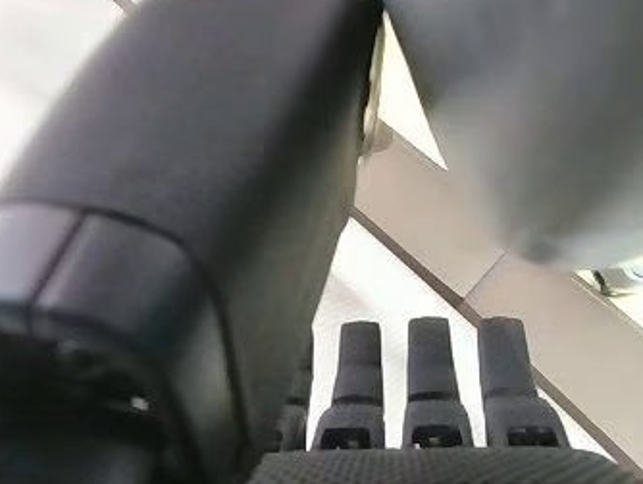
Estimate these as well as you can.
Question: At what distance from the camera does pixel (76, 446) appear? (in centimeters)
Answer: about 5.2 centimeters

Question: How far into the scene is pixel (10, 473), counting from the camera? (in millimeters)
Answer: about 51 millimeters

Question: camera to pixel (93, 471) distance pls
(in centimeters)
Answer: about 5.1 centimeters

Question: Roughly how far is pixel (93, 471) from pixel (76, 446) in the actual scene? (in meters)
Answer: about 0.003 meters

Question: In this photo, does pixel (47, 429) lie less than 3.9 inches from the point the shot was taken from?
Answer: yes

